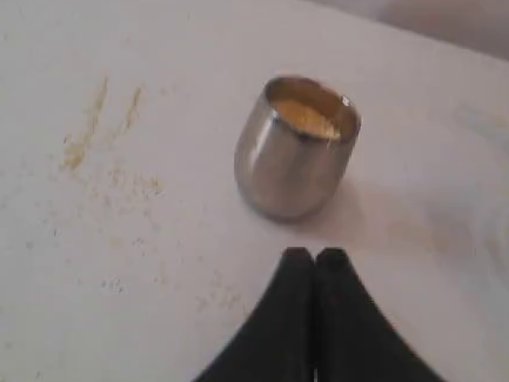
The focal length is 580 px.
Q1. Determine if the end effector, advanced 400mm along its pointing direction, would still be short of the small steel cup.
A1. No.

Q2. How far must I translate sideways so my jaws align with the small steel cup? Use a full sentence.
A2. Lining my fingers up with the small steel cup takes a sideways move of 11mm to the left.

